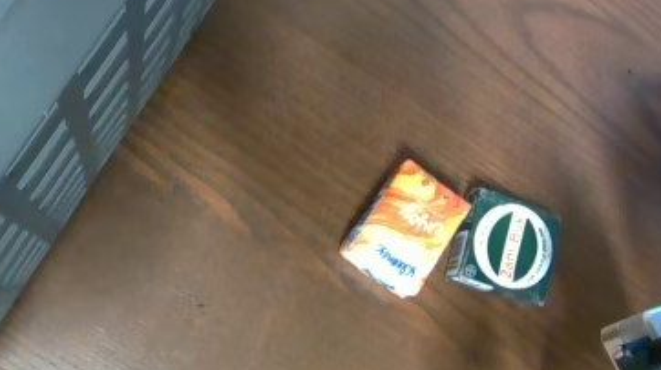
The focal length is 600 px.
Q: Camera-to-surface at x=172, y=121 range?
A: About 15 in.
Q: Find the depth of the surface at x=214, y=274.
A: About 15 in.
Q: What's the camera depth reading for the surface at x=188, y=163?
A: About 15 in.
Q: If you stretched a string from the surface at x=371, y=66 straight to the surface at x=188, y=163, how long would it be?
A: About 6 in.
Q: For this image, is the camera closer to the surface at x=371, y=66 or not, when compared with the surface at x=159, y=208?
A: No.
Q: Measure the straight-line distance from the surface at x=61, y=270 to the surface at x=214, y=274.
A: About 4 in.
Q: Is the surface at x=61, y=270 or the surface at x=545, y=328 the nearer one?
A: The surface at x=61, y=270.
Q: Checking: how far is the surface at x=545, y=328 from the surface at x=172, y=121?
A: About 11 in.
